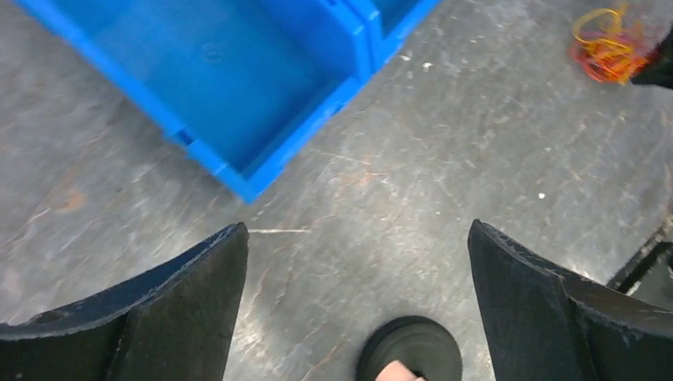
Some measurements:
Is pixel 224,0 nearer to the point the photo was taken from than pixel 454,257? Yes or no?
yes
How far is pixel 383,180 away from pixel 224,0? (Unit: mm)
about 225 mm
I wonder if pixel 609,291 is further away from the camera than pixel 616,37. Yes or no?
no
